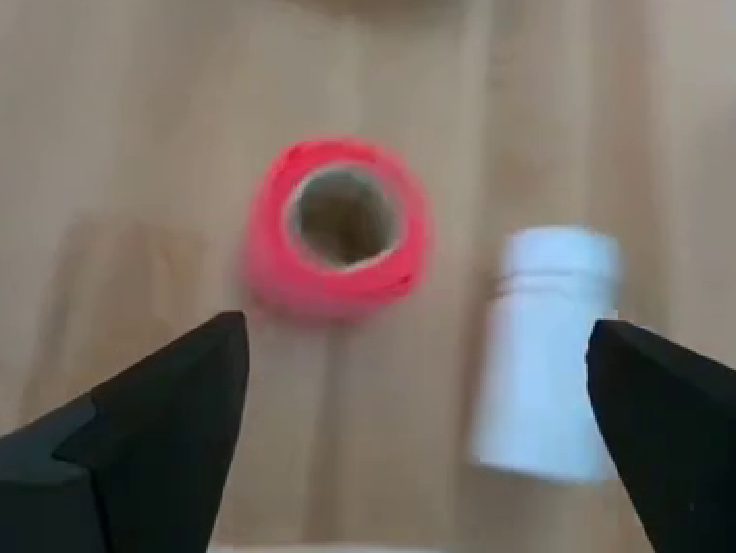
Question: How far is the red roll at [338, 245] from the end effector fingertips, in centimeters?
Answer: 8.9cm

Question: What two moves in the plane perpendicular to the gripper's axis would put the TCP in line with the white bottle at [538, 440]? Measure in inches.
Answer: Right by 1.6in and down by 2.4in

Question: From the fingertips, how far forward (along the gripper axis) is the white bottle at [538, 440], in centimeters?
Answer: 5.2cm

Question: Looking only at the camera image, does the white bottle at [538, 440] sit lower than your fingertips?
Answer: Yes

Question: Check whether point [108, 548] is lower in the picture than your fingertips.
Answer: Yes

